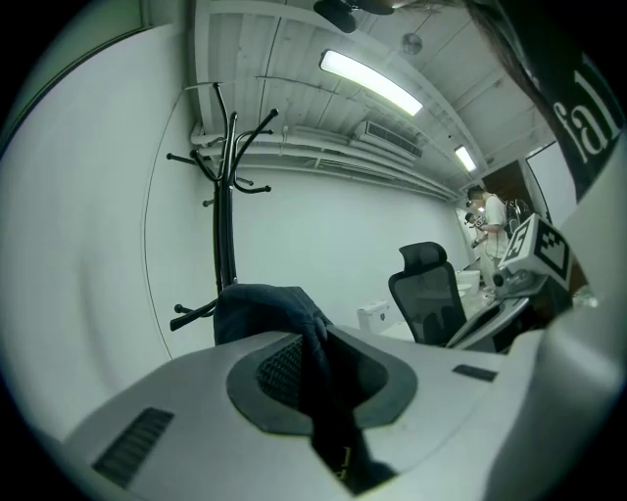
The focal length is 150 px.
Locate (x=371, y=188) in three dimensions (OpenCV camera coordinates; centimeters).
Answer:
(100.2, -109.8, 238.6)

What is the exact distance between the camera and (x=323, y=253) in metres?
1.816

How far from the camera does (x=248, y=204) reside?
5.254 feet

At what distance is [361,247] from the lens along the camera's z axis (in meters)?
2.039

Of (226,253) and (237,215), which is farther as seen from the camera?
(237,215)

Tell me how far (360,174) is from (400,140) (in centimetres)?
83.3

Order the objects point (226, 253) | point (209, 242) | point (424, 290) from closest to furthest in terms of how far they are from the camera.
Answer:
1. point (226, 253)
2. point (424, 290)
3. point (209, 242)

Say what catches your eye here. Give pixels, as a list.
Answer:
- fabric (270,307)

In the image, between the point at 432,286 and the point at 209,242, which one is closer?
the point at 432,286

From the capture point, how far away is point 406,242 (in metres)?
2.438

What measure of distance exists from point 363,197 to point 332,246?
3.506 ft

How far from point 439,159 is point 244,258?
13.063 ft

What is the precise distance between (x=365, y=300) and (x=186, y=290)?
2.046 metres

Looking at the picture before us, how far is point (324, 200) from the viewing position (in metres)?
1.981

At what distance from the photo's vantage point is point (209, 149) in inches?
48.54

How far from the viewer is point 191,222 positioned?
1271 mm

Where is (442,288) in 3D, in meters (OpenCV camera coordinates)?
(0.790, 0.233, 0.733)

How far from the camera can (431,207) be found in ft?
10.314
